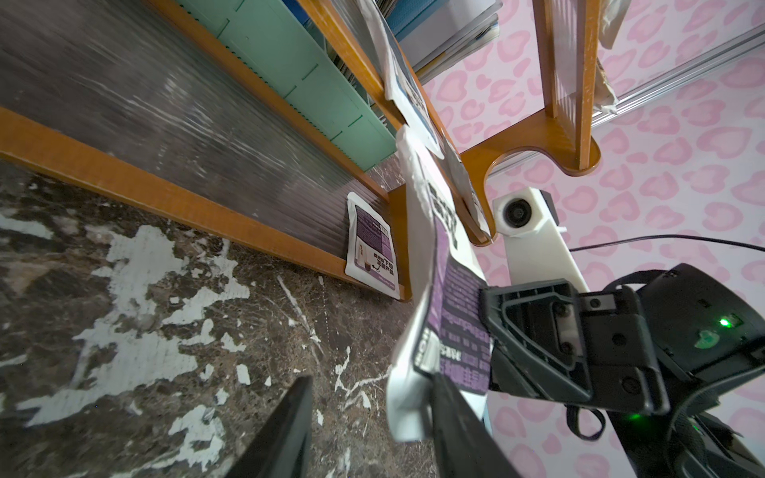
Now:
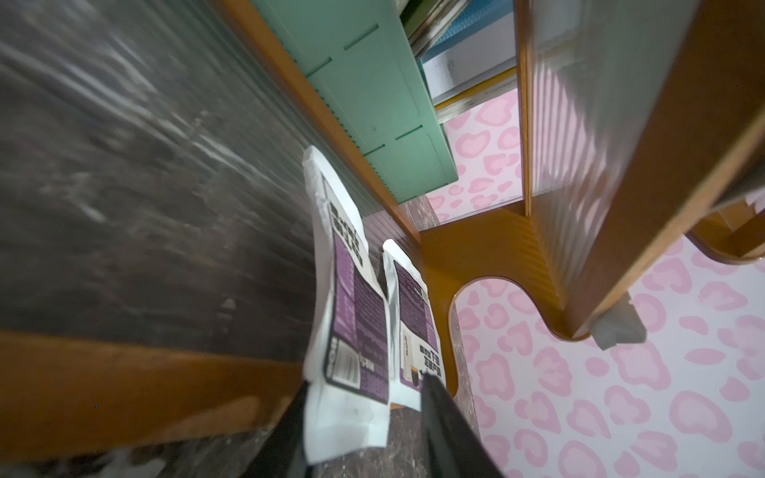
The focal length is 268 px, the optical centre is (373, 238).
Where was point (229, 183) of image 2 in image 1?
[249, 160]
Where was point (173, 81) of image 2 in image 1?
[220, 115]
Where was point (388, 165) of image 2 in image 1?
[348, 144]
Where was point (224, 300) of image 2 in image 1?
[253, 210]
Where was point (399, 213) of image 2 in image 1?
[366, 179]
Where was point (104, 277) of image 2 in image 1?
[210, 193]
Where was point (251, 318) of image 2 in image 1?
[266, 220]
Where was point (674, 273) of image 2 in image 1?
[627, 206]
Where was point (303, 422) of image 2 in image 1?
on the gripper
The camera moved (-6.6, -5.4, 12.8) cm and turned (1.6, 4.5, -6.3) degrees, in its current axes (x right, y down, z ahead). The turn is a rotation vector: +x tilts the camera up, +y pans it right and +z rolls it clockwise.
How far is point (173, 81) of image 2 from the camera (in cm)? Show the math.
Same point in image 1: (220, 115)
Lens distortion: small, but non-square pixels can throw off triangulation
Depth ≈ 11.3 cm
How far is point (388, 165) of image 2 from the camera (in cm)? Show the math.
Same point in image 1: (348, 144)
Lens distortion: small
Without the rotation = (348, 144) rotated by (-1.6, -4.5, 6.3) degrees = (337, 148)
Parallax in x = 337 − 388 = -51 px
Pixels from centre = 337 − 373 = -36 px
Depth = (focal length × move right − pixels from centre × move ahead) / parallax = (268 × (-6.6) − (-36) × 12.8) / (-51) = (-1768.8 − (-460.8)) / (-51) = -1308 / (-51) = 25.6 cm
